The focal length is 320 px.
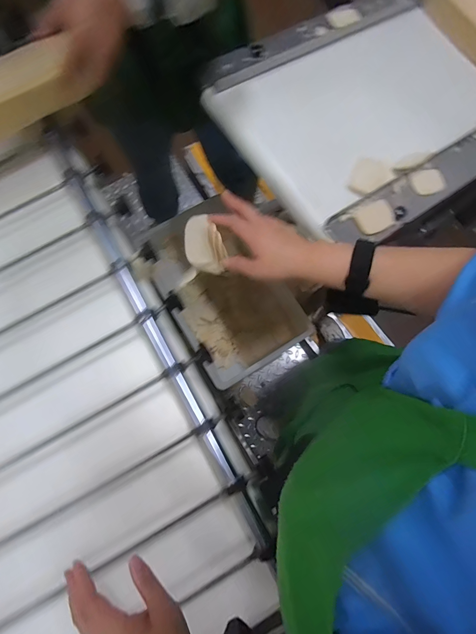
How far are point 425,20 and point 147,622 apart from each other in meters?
1.282

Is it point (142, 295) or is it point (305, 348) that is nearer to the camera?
point (142, 295)

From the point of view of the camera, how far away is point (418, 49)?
0.823 m

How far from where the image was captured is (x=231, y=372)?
3.891 feet

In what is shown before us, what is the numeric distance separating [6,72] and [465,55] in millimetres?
1036

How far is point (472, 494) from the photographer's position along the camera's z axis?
164 millimetres

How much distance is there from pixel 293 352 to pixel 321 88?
3.079 ft

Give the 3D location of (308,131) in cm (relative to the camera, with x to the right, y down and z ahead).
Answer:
(20.0, -52.6, 91.0)

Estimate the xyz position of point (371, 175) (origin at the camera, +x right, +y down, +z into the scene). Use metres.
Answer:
(0.269, -0.284, 0.645)

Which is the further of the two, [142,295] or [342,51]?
[342,51]

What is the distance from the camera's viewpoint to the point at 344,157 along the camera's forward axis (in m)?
0.968

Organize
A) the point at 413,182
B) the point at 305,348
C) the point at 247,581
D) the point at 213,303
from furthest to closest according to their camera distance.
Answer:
the point at 305,348
the point at 213,303
the point at 413,182
the point at 247,581

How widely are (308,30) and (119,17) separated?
486 millimetres

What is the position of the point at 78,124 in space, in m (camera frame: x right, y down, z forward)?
(-0.287, -0.348, 0.580)

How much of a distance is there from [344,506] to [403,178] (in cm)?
65.4

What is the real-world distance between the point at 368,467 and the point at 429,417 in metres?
0.055

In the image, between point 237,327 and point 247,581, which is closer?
point 247,581

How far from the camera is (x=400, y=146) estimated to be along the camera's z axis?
0.957 meters

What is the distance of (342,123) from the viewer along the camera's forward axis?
0.927 meters

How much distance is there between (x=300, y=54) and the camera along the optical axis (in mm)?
764

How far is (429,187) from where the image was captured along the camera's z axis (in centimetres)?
65.3

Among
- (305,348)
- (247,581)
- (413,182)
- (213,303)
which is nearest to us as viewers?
(247,581)

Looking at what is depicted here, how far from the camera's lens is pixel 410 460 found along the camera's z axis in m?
0.198
